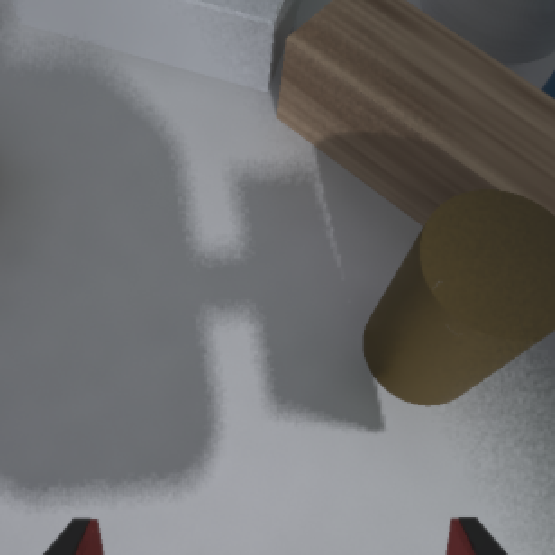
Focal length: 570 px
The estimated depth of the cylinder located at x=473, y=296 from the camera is 0.11 m.
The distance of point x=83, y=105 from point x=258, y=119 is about 0.05 m.
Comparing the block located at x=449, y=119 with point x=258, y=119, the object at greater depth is point x=258, y=119.
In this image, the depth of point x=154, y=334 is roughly 0.15 m.
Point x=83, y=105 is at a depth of 0.18 m.
